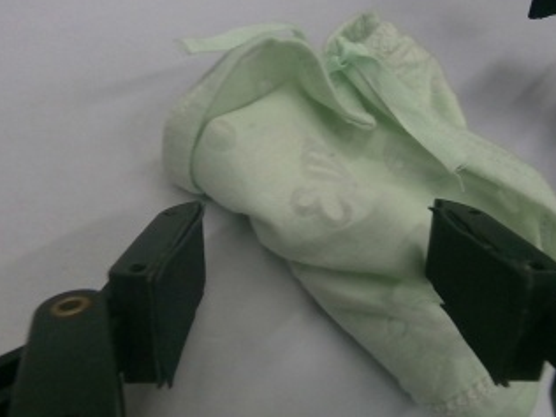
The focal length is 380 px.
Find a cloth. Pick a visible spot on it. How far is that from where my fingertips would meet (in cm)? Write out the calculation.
Where the fingertips would meet: pixel (311, 231), depth ≈ 11.4 cm
Cloth: pixel (363, 206), depth ≈ 10.6 cm
Ahead = object depth - fingertip depth = 10.6 - 11.4 = -0.8 cm
Right of the fingertips ≈ 1.4 cm
Down from the fingertips ≈ -0.7 cm
Distance = √(ahead² + right² + down²) = √((-0.8)² + 1.4² + (-0.7)²) = 1.8 cm
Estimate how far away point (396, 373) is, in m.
0.11
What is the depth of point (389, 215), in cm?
10.2
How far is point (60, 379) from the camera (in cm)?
4.8
